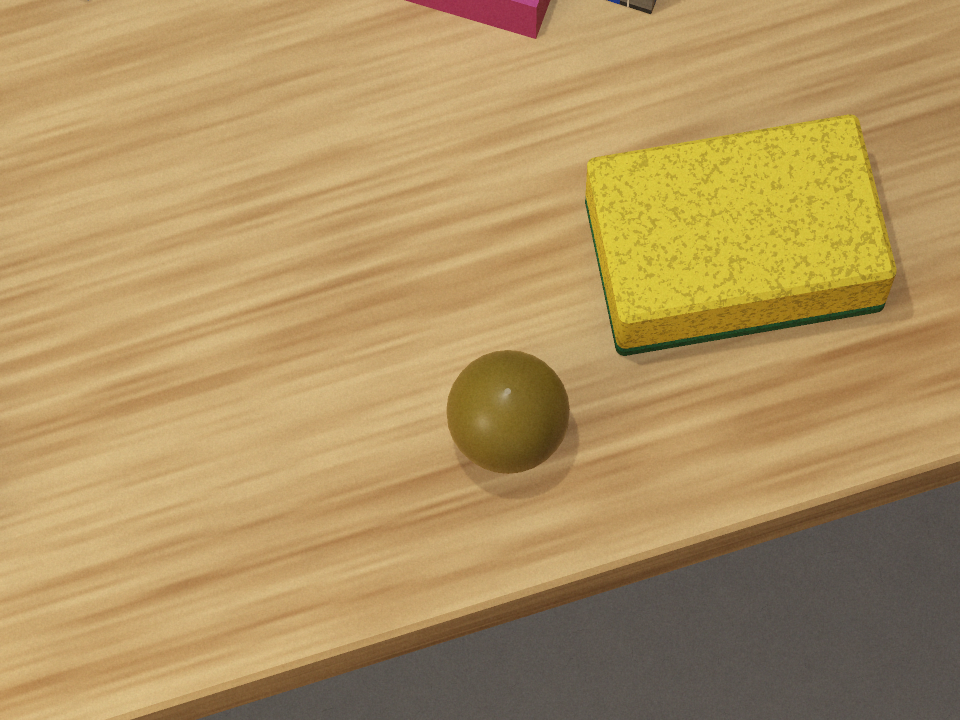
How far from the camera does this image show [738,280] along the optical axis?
84.3cm

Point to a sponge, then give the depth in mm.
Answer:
(738,234), 849 mm

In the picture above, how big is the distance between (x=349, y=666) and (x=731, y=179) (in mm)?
203

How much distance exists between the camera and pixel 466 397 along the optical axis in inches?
32.65

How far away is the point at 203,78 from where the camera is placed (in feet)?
2.980

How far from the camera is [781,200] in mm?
853

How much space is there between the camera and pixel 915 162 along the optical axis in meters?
0.893

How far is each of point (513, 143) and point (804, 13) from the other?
4.45 inches

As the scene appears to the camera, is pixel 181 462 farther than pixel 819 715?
No

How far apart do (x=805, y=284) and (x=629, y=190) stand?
65mm

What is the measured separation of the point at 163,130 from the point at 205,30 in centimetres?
4.1

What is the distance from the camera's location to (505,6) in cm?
89.6

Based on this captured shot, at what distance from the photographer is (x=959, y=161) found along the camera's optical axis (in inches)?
35.16

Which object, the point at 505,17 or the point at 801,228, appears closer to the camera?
the point at 801,228

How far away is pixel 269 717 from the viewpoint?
1.600 meters

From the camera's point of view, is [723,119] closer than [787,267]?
No

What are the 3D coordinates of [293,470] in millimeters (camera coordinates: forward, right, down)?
(859, -61, 36)

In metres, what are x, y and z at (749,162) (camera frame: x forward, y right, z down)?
(0.858, 0.088, -0.065)
